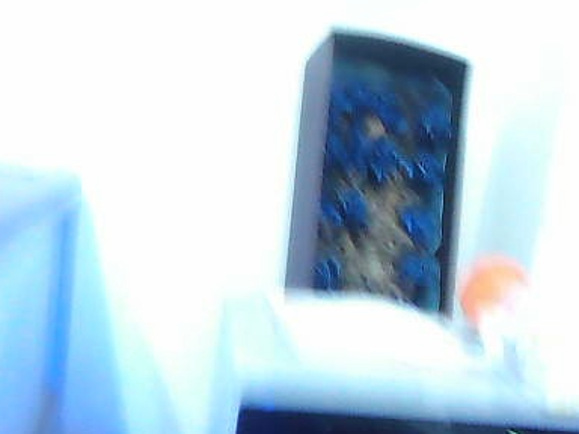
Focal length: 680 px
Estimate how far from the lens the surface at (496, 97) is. 106.9 cm
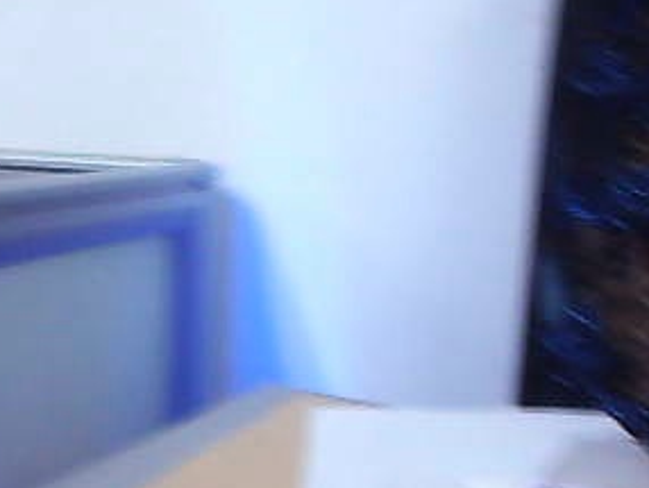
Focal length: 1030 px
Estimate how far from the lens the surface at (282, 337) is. 88.6 cm
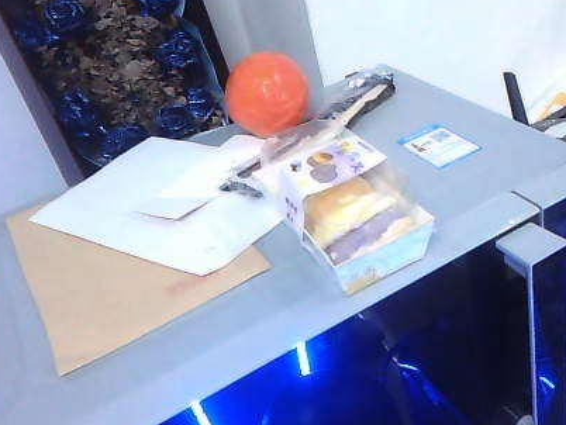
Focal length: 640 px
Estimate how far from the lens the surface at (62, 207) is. 57.4 cm
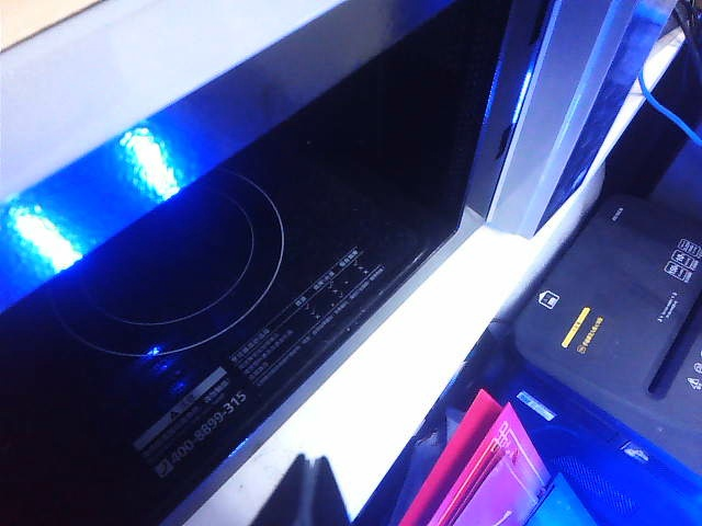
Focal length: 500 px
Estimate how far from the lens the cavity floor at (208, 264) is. 35.4 cm
